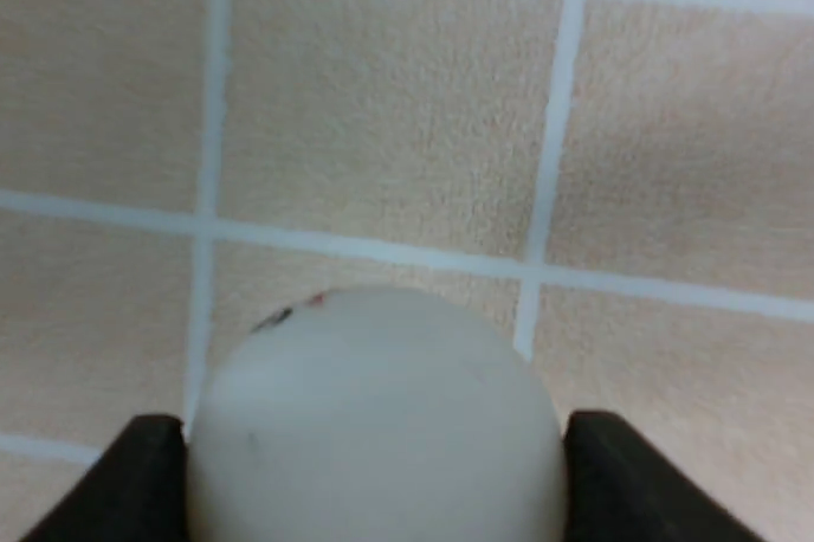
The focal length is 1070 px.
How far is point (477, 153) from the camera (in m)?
0.143
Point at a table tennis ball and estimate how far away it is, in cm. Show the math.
Position in the image: (378, 455)
Edge pixels: (188, 455), (562, 455)
Apparent size = 562 − 188 = 374 px
Physical size ≈ 3.6 cm
Depth = focal length × physical size ÷ apparent size = 1070 × 3.6 ÷ 374 = 10.3 cm
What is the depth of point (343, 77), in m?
0.143
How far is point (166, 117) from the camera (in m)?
0.148
